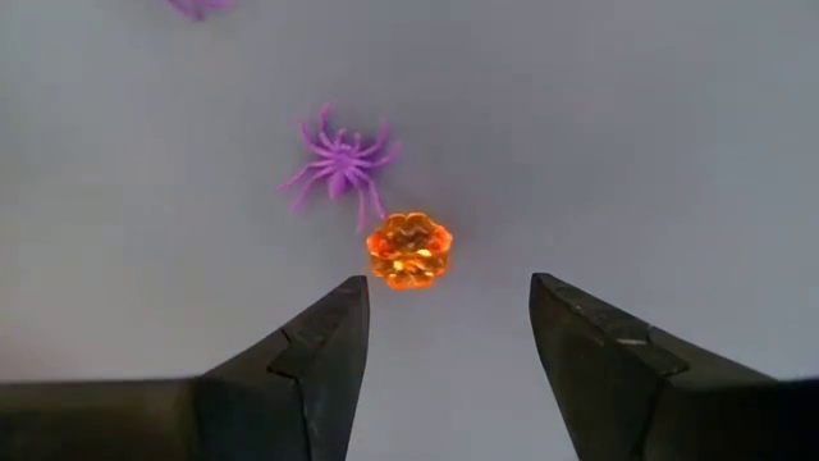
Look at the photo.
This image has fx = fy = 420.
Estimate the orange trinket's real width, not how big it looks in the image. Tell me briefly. Close to 23 mm.
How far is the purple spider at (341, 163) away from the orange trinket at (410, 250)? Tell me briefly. I'd say 31 mm.
